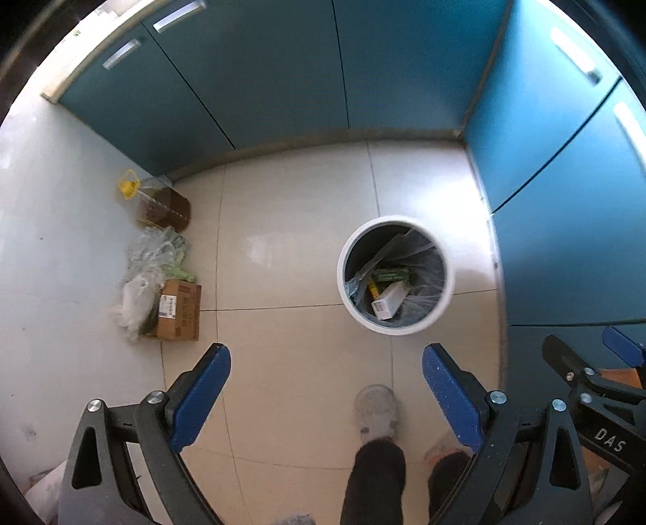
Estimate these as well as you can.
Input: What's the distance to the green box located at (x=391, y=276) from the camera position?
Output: 0.651 metres
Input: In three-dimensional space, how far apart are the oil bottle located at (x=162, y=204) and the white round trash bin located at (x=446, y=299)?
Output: 0.932 metres
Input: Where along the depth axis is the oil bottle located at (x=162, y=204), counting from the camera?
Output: 0.738 metres
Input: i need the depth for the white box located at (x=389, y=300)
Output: 0.555 metres
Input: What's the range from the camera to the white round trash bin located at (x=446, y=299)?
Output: 0.455 metres
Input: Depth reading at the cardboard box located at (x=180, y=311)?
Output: 0.714 metres
